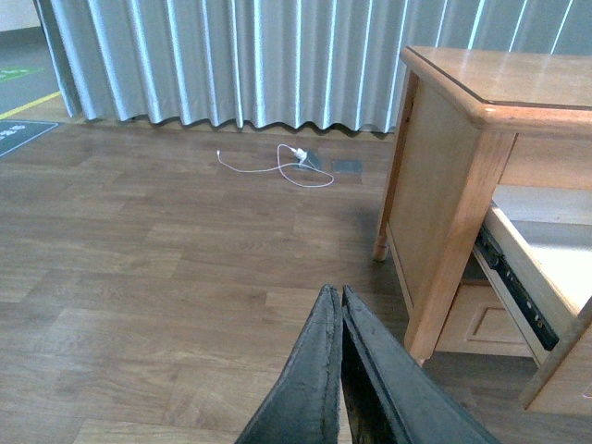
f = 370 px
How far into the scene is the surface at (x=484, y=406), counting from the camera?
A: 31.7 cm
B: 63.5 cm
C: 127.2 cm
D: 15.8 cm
B: 63.5 cm
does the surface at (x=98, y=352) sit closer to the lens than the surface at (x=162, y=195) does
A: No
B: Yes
B: Yes
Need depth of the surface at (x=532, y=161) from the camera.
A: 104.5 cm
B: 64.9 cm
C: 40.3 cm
C: 40.3 cm
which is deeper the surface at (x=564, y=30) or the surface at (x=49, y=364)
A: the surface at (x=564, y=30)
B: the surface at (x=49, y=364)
A: the surface at (x=564, y=30)
